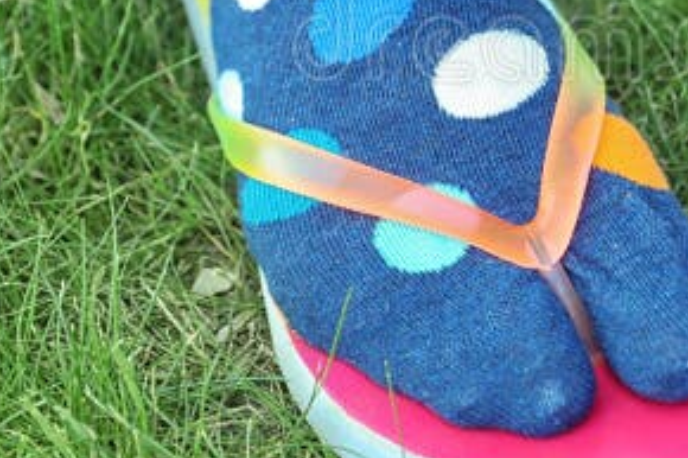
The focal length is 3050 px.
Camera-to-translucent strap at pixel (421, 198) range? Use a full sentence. The translucent strap at pixel (421, 198) lies at roughly 66.0 cm from the camera.
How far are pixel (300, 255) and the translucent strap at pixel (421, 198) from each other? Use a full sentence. The direct distance between pixel (300, 255) and the translucent strap at pixel (421, 198) works out to 3.1 cm.
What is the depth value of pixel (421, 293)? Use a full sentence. Pixel (421, 293) is at a depth of 65.2 cm.
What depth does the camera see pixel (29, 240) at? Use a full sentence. Along the camera's viewing axis, pixel (29, 240) is 71.0 cm out.
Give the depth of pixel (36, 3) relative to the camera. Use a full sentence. Judging by eye, pixel (36, 3) is 74.9 cm from the camera.
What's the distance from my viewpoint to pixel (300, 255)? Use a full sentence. Along the camera's viewing axis, pixel (300, 255) is 66.8 cm out.
